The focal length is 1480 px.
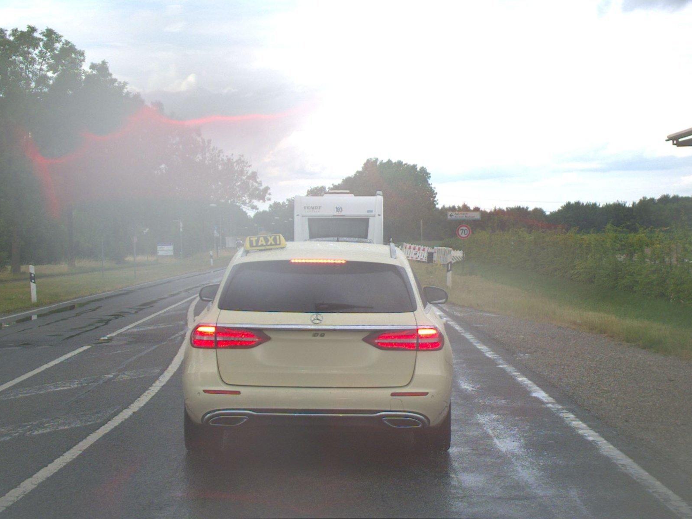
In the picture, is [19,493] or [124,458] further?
[124,458]

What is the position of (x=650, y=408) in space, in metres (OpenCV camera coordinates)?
(2.78, 1.35, 13.51)

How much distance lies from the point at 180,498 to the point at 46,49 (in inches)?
2874

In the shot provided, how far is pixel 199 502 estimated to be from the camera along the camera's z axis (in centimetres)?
892

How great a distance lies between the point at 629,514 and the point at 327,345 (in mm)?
2205

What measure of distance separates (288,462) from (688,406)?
5.70 metres

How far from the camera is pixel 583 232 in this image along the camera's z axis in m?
52.1

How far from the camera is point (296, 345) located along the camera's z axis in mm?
9302

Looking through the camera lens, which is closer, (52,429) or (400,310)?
(400,310)

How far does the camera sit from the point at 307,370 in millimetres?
9233

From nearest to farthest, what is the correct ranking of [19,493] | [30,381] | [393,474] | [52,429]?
[19,493], [393,474], [52,429], [30,381]

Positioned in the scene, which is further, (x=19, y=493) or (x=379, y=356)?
(x=379, y=356)

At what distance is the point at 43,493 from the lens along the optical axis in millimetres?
8769

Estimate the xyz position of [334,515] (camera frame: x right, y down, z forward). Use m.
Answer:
(-0.07, 1.50, 8.72)

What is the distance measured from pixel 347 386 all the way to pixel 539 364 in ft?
30.4

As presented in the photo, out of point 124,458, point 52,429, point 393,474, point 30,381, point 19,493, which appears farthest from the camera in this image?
point 30,381

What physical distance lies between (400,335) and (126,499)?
1.98 m

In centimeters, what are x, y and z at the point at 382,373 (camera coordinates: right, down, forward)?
(23, 70, 924)

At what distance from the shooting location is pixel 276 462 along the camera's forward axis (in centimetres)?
938

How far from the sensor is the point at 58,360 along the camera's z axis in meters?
18.8

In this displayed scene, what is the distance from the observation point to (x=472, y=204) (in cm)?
6207

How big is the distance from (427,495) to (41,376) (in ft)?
27.5

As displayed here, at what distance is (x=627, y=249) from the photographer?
41.5 metres
